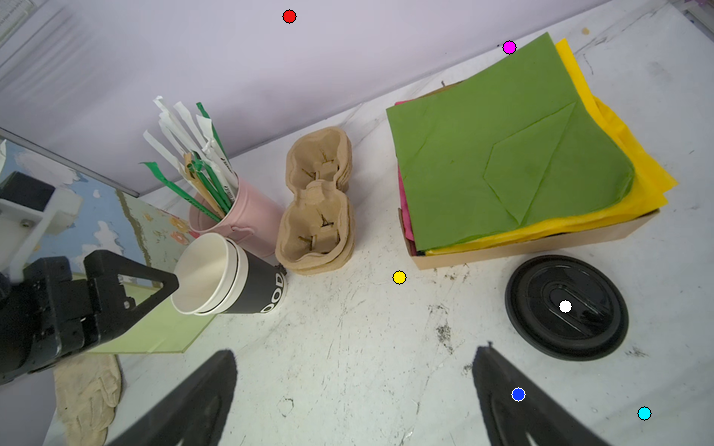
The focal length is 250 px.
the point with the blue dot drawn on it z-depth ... 72 mm.
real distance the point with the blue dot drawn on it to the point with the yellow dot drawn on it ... 257 mm.
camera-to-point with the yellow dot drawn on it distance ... 328 mm.
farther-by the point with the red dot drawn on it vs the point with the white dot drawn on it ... 132 mm.
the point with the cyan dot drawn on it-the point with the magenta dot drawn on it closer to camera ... The point with the cyan dot drawn on it.
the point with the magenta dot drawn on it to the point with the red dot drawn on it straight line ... 341 mm.
